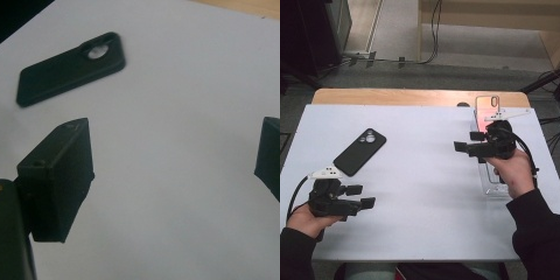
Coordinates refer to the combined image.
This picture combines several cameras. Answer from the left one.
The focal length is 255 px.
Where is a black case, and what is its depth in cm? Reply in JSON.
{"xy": [69, 66], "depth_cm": 35.7}
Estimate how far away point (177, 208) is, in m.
0.220
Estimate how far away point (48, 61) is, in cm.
37.8
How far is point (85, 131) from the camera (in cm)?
9.6
